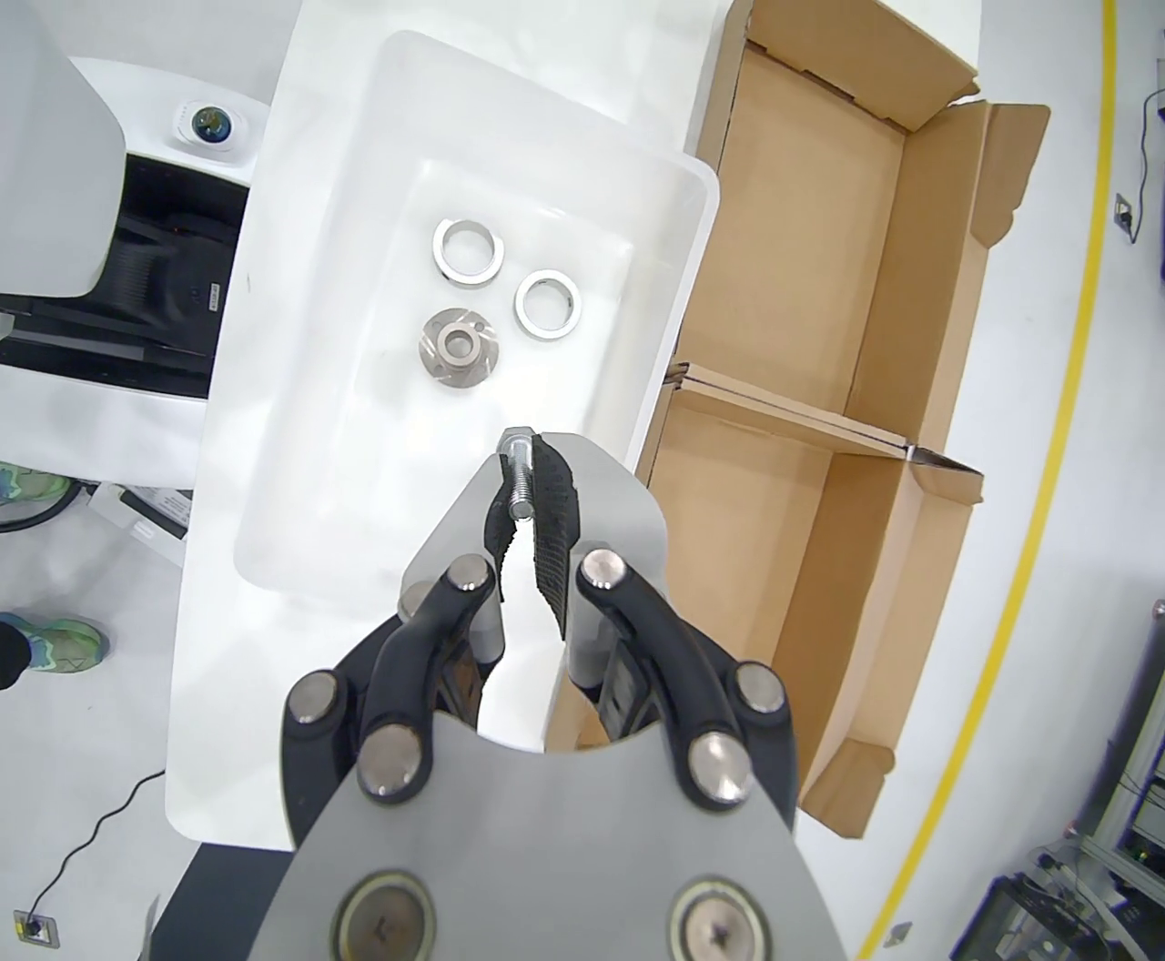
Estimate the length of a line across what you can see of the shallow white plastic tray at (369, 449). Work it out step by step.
Actual span ≈ 19.5 cm
Edges: (307, 300), (653, 406)
Apparent span = √((653 - 307)² + (406 - 300)²) = 362 px
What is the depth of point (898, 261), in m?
0.373
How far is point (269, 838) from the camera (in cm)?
33.5
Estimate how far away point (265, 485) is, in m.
0.239
